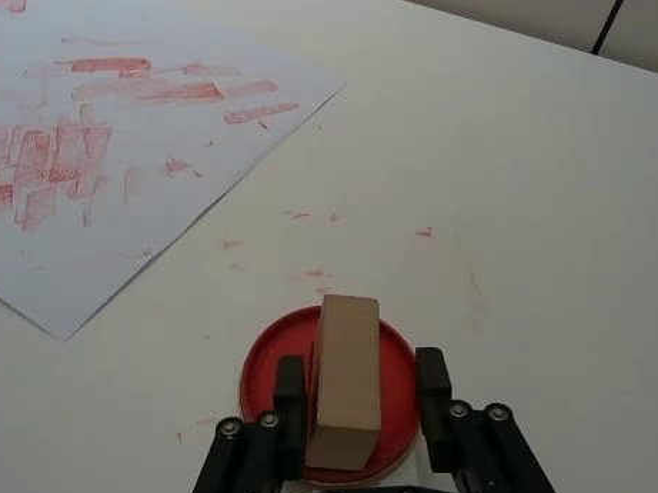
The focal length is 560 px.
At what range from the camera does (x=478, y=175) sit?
294 millimetres

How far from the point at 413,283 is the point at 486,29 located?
238 millimetres

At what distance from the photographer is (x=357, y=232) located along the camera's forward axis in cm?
26.1

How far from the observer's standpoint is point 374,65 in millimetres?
347

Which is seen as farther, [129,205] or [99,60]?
[99,60]

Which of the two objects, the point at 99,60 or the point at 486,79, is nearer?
the point at 99,60

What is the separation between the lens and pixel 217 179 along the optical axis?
0.272 metres

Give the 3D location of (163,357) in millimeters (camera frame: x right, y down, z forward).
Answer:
(-61, 41, 211)

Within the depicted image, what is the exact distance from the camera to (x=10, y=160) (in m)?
0.265

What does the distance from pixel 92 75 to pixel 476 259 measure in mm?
228

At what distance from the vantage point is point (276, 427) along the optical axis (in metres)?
0.148

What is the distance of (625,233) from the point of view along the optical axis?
0.911 ft

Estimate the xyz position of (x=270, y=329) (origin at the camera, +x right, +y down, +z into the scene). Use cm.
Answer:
(-2.1, 3.0, 20.7)

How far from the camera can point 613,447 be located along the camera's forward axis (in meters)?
0.205

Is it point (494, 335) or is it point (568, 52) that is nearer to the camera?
point (494, 335)

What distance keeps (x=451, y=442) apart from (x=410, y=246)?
0.123 metres

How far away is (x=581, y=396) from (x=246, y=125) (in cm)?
20.5

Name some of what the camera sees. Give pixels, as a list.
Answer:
- upright stamp (348, 370)
